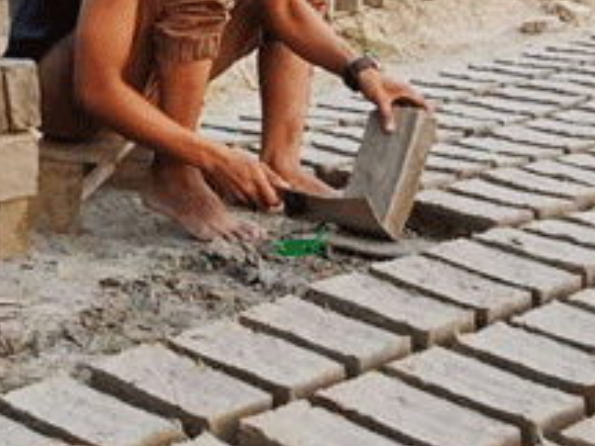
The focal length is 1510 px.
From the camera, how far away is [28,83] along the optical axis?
3445mm

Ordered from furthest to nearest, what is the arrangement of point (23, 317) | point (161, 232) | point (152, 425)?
point (161, 232), point (23, 317), point (152, 425)

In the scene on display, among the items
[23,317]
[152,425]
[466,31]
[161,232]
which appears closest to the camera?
[152,425]

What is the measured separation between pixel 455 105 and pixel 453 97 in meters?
0.14

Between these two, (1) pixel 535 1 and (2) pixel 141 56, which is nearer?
(2) pixel 141 56

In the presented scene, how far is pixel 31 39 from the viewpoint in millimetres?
3921

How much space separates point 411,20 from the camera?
23.4 feet

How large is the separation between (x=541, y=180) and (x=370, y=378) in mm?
1546

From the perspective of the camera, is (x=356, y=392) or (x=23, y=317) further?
(x=23, y=317)

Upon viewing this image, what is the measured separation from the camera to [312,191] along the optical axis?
4.00 metres

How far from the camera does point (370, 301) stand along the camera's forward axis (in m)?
3.15

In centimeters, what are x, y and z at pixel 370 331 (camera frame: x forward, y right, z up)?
(303, 14, -21)

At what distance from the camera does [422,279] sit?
3315 millimetres

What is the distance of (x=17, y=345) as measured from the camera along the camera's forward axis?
305 centimetres

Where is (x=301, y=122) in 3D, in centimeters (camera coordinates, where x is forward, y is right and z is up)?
(413, 1, 27)

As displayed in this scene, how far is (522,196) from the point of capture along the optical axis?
4.00 meters

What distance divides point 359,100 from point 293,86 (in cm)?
135

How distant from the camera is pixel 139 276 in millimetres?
3521

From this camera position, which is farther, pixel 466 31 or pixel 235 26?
pixel 466 31

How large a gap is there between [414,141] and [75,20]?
93cm

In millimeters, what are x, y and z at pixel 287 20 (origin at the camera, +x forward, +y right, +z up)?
(3965, -24, 532)

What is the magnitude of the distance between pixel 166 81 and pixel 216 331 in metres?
0.99

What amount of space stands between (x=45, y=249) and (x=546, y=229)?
122cm
